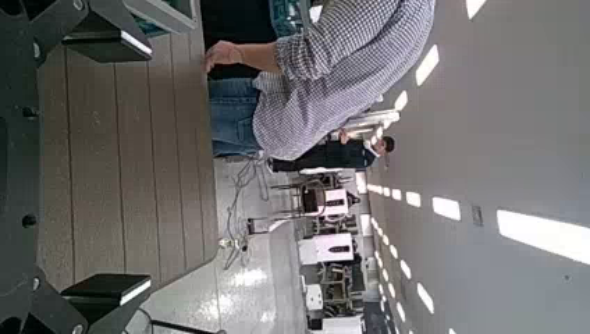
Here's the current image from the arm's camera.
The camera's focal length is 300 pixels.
need distance the spot at (46, 201) to the spot at (473, 38)
I need it in meters. Tell me briefly.
Answer: I get 4.12 meters.
need distance the spot at (263, 206) to the spot at (462, 205)
I need it in meters. Tell me briefly.
Answer: I get 2.60 meters.
need distance the spot at (121, 189) to the spot at (487, 17)
I need it in meters. Tell me briefly.
Answer: I get 3.81 meters.
Distance of the spot at (473, 38) from the lens? I need it in meters. Tell me briefly.
Answer: Roughly 3.40 meters.
